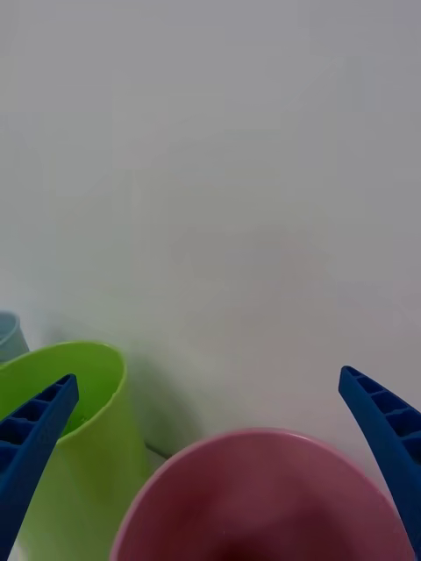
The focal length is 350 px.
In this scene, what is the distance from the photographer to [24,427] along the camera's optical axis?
10.6 centimetres

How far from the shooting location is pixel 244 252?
281mm

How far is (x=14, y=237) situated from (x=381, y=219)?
46.2cm

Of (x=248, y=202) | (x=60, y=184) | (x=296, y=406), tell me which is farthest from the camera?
(x=60, y=184)

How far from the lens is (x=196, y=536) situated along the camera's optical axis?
0.880 feet

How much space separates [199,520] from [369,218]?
257 mm

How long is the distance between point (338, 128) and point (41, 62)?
299 millimetres

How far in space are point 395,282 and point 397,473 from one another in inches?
6.46

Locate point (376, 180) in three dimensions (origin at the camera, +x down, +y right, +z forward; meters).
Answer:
(-0.063, 0.104, 0.210)

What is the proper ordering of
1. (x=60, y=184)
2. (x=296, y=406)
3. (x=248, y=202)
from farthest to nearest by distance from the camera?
(x=60, y=184), (x=296, y=406), (x=248, y=202)

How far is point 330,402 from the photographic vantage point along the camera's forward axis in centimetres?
29.5

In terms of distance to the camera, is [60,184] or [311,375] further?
[60,184]

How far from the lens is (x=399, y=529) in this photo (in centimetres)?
18.3

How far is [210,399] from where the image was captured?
1.246 ft

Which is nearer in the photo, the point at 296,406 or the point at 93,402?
the point at 296,406

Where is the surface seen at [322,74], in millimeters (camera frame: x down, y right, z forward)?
(-128, 71, 209)

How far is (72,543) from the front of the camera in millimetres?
315

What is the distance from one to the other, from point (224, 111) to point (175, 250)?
125 millimetres

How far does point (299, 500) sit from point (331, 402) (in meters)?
0.081

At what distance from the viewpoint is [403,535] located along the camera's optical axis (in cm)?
18.0

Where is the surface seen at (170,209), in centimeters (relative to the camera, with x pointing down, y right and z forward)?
(-6.5, -3.2, 30.6)

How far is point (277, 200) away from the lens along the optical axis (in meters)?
0.250
